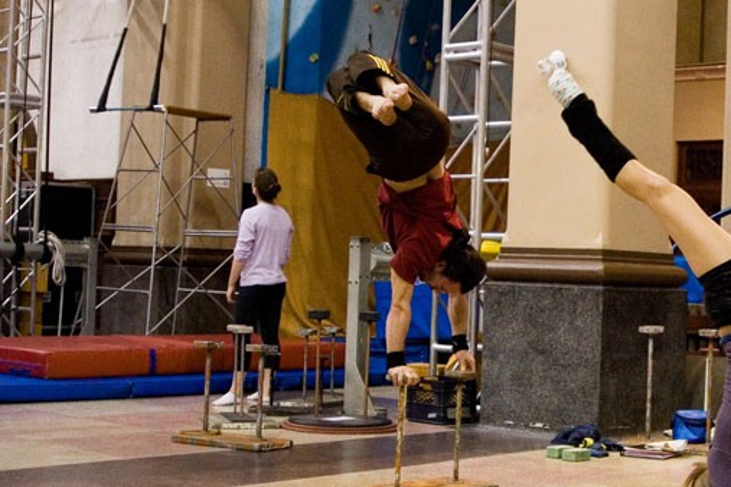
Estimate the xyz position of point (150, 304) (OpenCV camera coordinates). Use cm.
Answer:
(-289, 82, 1803)

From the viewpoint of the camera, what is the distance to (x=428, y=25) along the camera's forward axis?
19496mm

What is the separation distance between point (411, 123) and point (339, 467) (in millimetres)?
2738

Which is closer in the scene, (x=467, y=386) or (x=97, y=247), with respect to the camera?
(x=467, y=386)

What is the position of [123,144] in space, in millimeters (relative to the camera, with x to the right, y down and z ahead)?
(-3438, -1413, 18955)

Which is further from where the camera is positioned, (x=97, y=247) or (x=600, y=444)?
(x=97, y=247)

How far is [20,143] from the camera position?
1743 cm

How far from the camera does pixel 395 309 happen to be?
307 inches

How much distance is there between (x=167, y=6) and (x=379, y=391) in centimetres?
705

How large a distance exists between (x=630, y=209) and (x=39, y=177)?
8752 millimetres

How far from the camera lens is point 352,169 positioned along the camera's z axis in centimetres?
1748

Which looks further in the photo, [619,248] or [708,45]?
[708,45]

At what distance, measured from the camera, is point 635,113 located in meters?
10.3

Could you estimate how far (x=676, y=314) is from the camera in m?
10.6

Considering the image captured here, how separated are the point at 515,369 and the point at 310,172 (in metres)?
6.93

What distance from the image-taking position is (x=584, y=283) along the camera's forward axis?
10.1 metres

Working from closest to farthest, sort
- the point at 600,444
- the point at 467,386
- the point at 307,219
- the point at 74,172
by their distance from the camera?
the point at 600,444 < the point at 467,386 < the point at 307,219 < the point at 74,172

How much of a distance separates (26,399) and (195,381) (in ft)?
6.19

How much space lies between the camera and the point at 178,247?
61.9 feet

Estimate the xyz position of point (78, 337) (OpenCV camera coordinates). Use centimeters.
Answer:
(-314, 103, 1473)

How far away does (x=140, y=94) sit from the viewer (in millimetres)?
19700

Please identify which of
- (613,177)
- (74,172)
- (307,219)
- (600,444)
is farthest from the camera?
(74,172)

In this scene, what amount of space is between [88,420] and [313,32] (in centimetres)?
928
